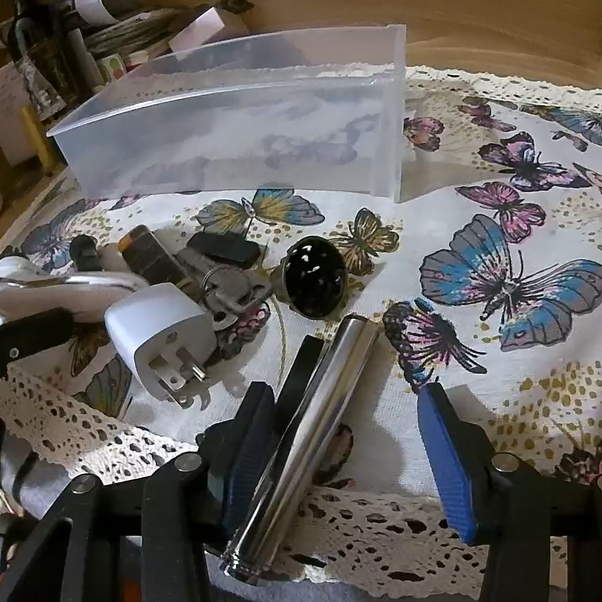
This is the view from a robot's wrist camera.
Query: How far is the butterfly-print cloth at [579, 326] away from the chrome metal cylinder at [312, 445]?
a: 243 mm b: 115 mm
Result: b
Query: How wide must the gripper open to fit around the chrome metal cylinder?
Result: 15 mm
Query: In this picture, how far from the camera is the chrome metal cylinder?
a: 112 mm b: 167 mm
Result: a
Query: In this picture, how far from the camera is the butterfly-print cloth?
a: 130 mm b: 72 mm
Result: a
